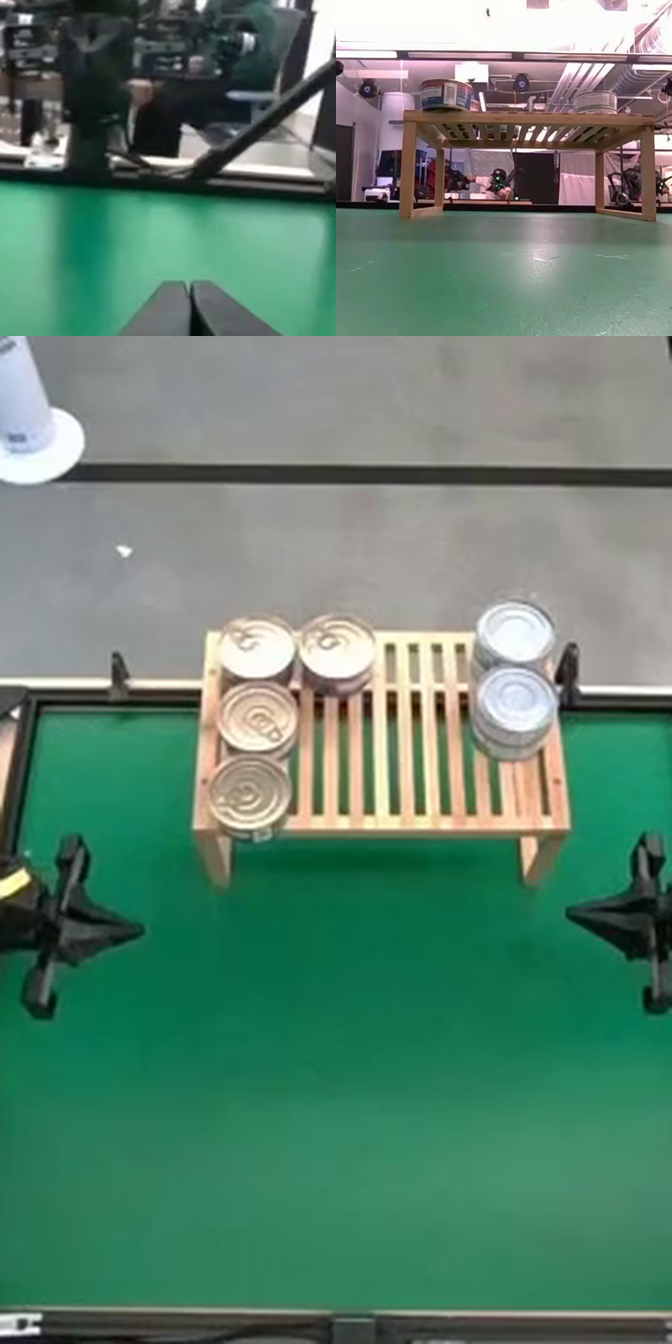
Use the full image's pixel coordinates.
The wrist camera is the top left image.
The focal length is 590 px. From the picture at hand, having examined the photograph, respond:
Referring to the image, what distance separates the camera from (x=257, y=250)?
625 mm

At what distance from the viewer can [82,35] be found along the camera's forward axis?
1.914ft

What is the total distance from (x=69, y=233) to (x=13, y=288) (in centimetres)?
13.1

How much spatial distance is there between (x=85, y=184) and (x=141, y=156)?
0.088 metres

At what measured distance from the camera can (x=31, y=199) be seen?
0.694 meters

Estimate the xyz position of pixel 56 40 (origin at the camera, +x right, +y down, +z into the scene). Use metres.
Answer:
(-0.112, -0.127, 0.592)

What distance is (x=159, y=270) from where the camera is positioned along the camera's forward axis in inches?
21.56

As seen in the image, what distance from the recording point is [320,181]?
2.794 ft

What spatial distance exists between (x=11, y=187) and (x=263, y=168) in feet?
1.204

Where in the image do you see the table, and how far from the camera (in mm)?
[100, 286], 502 mm

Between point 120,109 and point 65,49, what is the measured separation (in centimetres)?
16.8

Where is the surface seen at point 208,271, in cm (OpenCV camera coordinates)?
(3.8, 9.9, 55.6)

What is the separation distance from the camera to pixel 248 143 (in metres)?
0.788

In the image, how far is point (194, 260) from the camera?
57.5 centimetres

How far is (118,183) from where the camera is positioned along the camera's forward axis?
769mm
